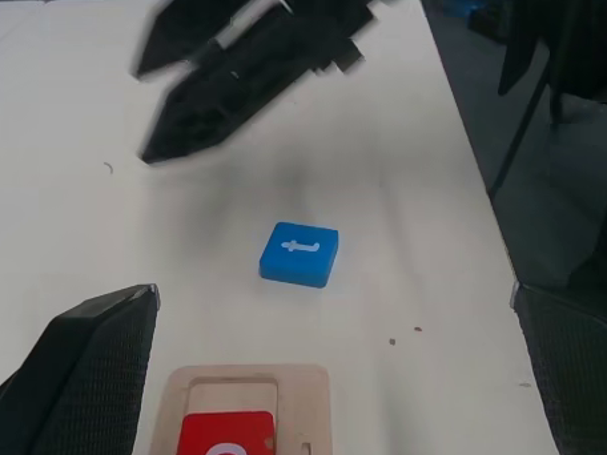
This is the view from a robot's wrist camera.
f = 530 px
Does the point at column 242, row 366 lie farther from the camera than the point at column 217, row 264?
No.
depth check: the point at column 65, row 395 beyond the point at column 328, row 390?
No.
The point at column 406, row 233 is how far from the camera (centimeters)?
25.8
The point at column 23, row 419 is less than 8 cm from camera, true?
Yes.
